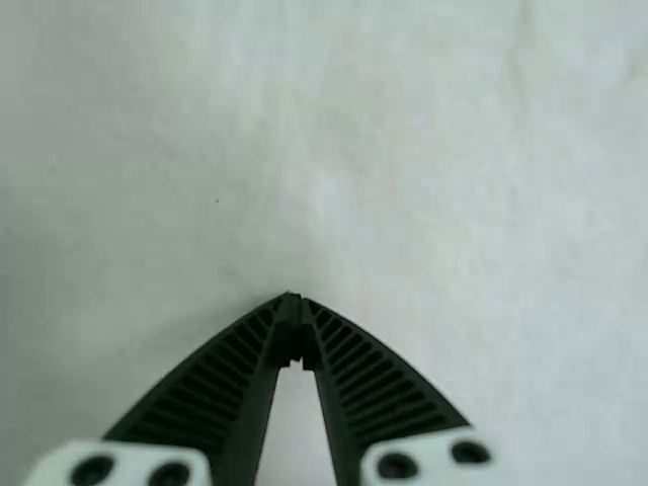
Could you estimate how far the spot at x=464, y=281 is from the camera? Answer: approximately 12.0 cm
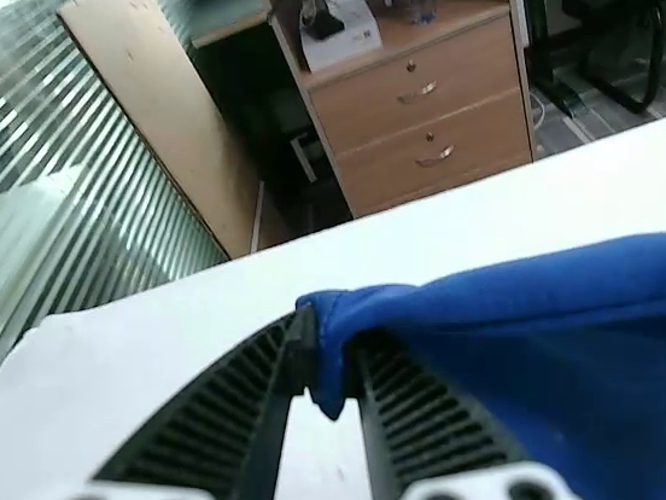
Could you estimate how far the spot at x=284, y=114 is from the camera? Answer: approximately 208.5 cm
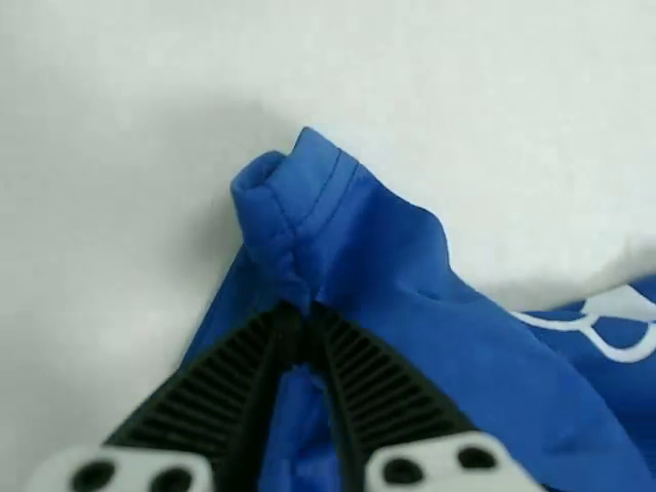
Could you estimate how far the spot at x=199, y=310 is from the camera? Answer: approximately 16.3 cm
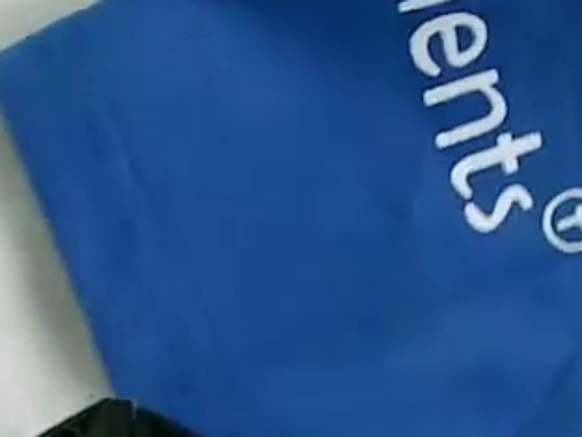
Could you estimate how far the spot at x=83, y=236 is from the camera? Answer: approximately 16.4 cm
